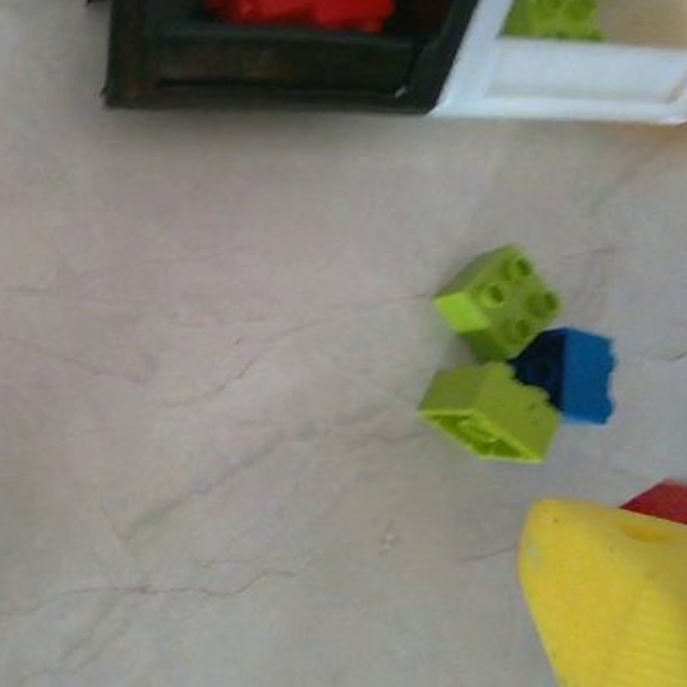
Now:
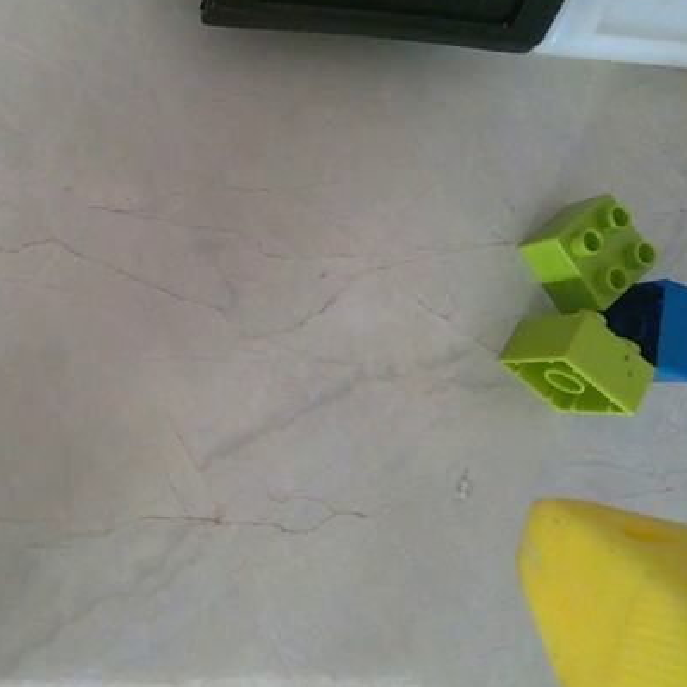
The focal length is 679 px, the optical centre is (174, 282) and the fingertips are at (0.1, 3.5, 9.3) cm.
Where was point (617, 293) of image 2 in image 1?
[524, 342]
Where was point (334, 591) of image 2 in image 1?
[264, 651]
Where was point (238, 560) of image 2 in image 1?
[166, 627]
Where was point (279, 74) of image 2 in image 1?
[189, 148]
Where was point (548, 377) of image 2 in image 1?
[464, 427]
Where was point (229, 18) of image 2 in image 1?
[129, 101]
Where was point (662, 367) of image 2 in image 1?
[569, 412]
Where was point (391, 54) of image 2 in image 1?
[297, 123]
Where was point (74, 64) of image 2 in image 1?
out of view
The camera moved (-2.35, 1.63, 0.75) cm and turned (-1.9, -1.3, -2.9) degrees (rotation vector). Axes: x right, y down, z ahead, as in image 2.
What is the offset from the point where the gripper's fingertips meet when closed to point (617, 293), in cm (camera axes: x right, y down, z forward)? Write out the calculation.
In image 1: (524, 342)
Lens distortion: small
With the camera's turn undone = (524, 342) rotated by (1.9, 1.3, 2.9) degrees = (540, 338)
Shift in x = 540 − 617 = -77 px
Pixels from centre = 540 − 174 = 366 px
Depth = (focal length × move right − pixels from centre × move ahead) ÷ shift = (679 × (-2.35) − 366 × 0.75) ÷ (-77) = (-1595.65 − 274.5) ÷ (-77) = -1870.15 ÷ (-77) = 24.3 cm
Right of the camera ≈ 16.1 cm
Down from the camera ≈ 0.4 cm
Offset = (right, down, depth) − fingertips = (16.1, 0.4, 24.3) − (0.1, 3.5, 9.3) = (16.0, -3.1, 15.0) cm
Between the fingers? no
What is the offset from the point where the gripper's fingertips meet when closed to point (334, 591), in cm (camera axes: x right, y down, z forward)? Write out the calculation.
In image 1: (264, 651)
Lens distortion: small
With the camera's turn undone = (264, 651) rotated by (1.9, 1.3, 2.9) degrees = (260, 628)
Shift in x = 260 − 334 = -74 px
Pixels from centre = 260 − 174 = 86 px
Depth = (focal length × move right − pixels from centre × move ahead) ÷ shift = (679 × (-2.35) − 86 × 0.75) ÷ (-74) = (-1595.65 − 64.5) ÷ (-74) = -1660.15 ÷ (-74) = 22.4 cm
Right of the camera ≈ 5.4 cm
Down from the camera ≈ 10.3 cm
Offset = (right, down, depth) − fingertips = (5.4, 10.3, 22.4) − (0.1, 3.5, 9.3) = (5.3, 6.8, 13.1) cm
Between the fingers? no
